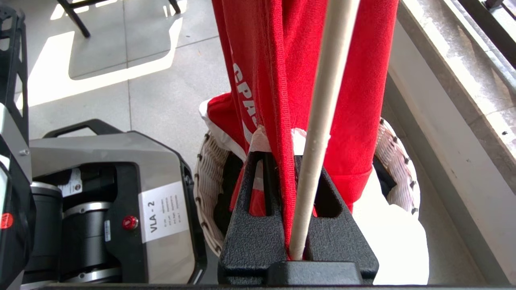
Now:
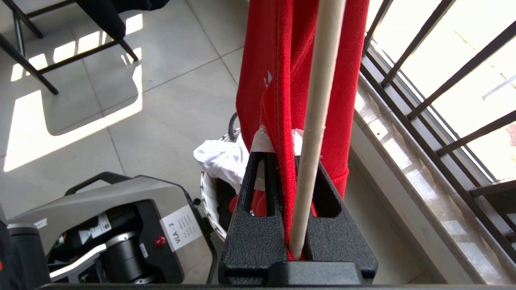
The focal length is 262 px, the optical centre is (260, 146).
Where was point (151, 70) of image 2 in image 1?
[191, 25]
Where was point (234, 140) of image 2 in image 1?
hidden
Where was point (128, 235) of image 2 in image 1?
[99, 205]
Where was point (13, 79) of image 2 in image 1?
[52, 17]
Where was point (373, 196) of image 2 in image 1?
[458, 235]
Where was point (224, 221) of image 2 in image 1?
[222, 216]
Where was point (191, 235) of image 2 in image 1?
[173, 226]
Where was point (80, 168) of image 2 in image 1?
[87, 119]
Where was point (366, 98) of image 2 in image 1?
[488, 76]
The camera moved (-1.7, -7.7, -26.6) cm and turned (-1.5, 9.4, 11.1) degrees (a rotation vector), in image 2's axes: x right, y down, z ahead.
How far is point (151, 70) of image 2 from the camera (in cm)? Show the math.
Match in image 1: (191, 25)
Lens distortion: small
Without the rotation = (191, 25) rotated by (1.5, -9.4, -11.1) degrees = (116, 29)
Parallax in y = 29 - 70 = -41 px
Pixels from centre = 29 - 146 = -117 px
Depth = (focal length * move down - pixels from centre * move ahead) / parallax = (262 * (-7.7) - (-117) * (-26.6)) / (-41) = (-2017.4 - 3112.2) / (-41) = -5129.6 / (-41) = 125.1 cm
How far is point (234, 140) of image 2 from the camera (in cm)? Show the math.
Match in image 1: hidden, so can't triangulate
Depth: about 77.8 cm
